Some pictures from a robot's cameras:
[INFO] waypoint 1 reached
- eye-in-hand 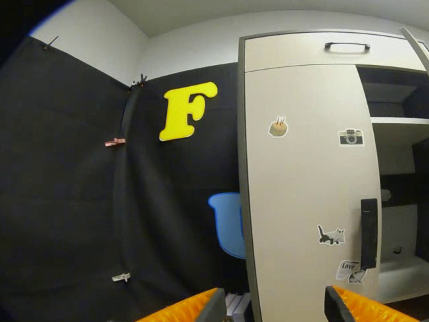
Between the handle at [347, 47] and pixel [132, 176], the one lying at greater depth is pixel [132, 176].
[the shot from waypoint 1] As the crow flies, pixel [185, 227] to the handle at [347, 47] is 96.0 centimetres.
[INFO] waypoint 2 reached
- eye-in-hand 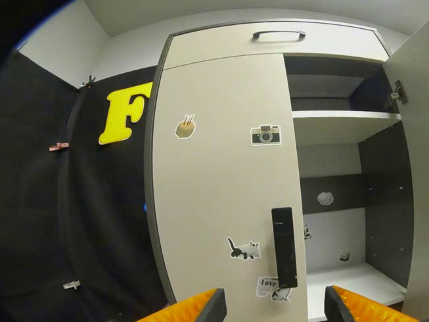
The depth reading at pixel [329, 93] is 58.4 centimetres.
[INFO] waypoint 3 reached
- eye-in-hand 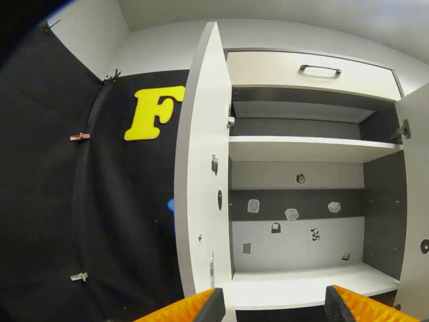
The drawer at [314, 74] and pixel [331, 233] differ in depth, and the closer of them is the drawer at [314, 74].
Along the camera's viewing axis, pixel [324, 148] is 52.4 centimetres out.
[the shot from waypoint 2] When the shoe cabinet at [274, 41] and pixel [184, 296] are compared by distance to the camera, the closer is pixel [184, 296].
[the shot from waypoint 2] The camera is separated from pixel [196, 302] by 10.9 centimetres.
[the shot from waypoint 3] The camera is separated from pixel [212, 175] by 33.0 centimetres.
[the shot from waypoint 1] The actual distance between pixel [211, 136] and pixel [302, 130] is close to 58.9 centimetres.
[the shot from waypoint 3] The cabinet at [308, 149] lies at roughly 55.7 centimetres from the camera.
